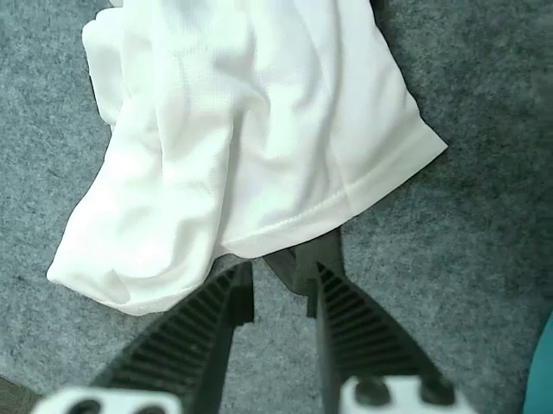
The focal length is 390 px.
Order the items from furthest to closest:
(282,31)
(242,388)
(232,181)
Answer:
(242,388)
(232,181)
(282,31)

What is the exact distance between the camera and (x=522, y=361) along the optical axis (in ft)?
0.744

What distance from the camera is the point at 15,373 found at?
0.935 ft

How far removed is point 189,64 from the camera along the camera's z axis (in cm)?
18.0

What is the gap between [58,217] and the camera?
269mm

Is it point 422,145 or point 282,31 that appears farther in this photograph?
point 422,145

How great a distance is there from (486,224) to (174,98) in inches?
7.25

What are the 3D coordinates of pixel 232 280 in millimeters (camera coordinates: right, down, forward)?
(-13, 22, 119)

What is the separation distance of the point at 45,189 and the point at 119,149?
0.085 meters

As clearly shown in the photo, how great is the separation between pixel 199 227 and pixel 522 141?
0.186 m

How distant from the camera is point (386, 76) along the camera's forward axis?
202mm

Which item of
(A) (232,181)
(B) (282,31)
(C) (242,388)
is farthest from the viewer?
(C) (242,388)

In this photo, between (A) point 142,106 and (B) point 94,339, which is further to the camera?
(B) point 94,339

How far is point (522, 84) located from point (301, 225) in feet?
0.474

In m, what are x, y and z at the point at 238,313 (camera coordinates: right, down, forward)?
(-0.011, 0.032, 0.117)

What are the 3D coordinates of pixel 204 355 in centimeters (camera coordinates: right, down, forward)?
(-1.6, 3.3, 8.7)

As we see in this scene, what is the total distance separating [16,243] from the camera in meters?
0.276

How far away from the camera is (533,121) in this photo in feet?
0.708

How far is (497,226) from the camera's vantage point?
0.224 meters

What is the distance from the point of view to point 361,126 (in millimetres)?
208

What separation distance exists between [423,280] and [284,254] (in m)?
0.084

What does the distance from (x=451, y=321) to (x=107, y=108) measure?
0.237 meters

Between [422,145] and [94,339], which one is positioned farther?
[94,339]
